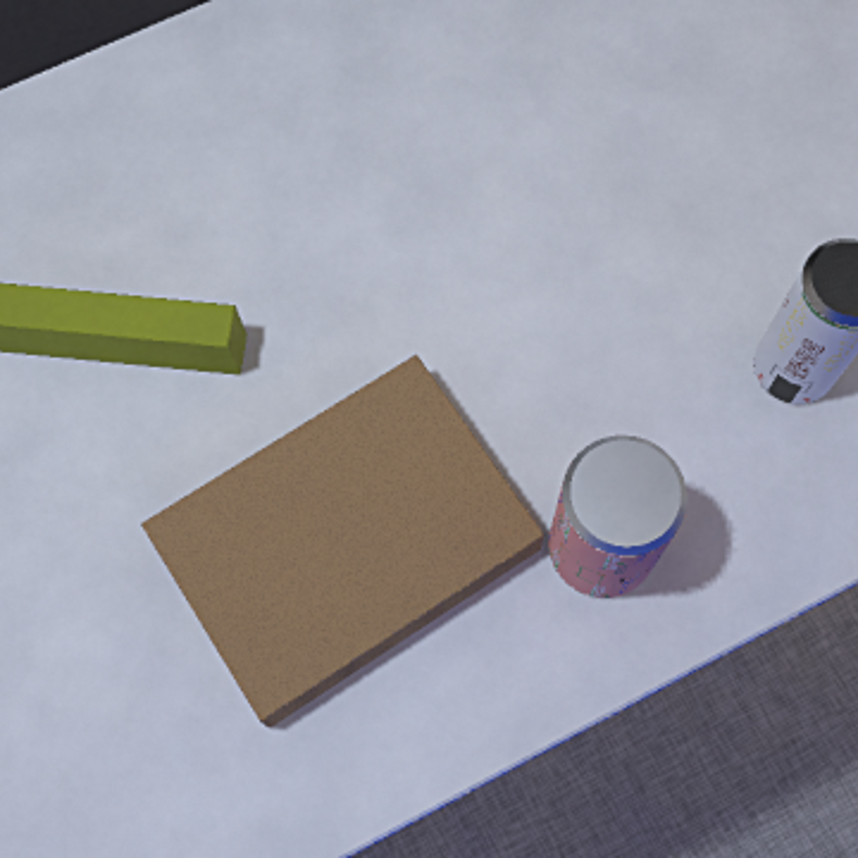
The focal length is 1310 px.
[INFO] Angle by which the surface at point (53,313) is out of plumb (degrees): 90
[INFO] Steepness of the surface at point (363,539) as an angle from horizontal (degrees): 0
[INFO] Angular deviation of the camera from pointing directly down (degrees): 18
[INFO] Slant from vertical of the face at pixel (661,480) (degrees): 89
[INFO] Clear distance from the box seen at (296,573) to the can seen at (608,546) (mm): 5
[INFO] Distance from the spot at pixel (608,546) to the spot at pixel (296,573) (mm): 190
